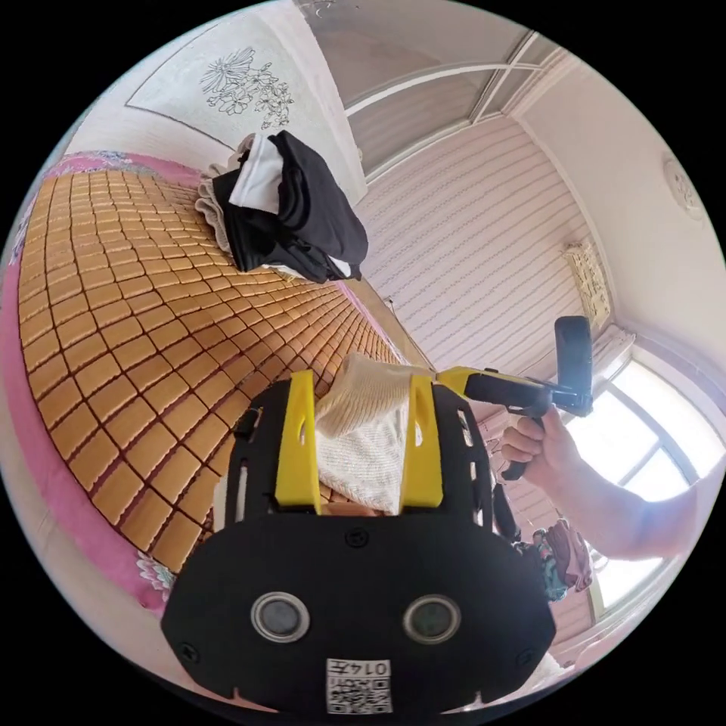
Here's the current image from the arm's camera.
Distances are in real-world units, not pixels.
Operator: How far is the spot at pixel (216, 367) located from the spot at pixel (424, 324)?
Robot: Roughly 1.70 metres.
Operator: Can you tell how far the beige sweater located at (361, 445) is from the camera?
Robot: Roughly 0.27 metres.
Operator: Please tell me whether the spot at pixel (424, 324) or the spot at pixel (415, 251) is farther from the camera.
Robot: The spot at pixel (424, 324).
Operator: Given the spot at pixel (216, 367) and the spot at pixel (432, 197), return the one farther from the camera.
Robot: The spot at pixel (432, 197).
